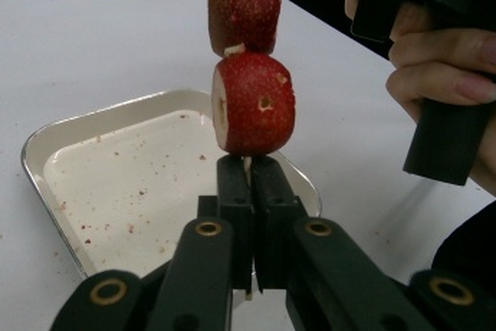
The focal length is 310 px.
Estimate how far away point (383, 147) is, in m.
0.296
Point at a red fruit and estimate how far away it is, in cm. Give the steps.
Position in the image: (253, 98)
Edge pixels: (253, 53), (253, 154)
Apparent span = 154 - 53 = 101 px
Physical span ~ 2.9 cm
Distance from the camera = focal length * physical span / apparent span = 310 * 2.9 / 101 = 8.9 cm
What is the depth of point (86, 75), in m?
0.273
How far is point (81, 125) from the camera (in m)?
0.213
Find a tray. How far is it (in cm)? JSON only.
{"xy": [118, 163], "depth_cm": 21.1}
